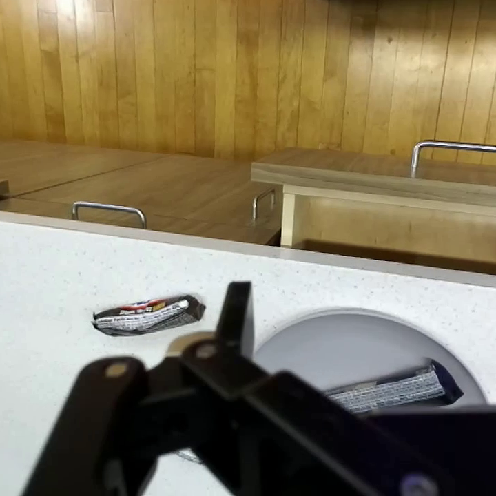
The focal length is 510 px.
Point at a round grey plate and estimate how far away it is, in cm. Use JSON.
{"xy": [342, 346], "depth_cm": 50.0}
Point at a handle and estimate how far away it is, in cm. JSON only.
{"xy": [79, 204], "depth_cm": 68.6}
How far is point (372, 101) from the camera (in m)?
1.27
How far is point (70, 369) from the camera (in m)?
0.58
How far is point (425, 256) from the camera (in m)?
0.62
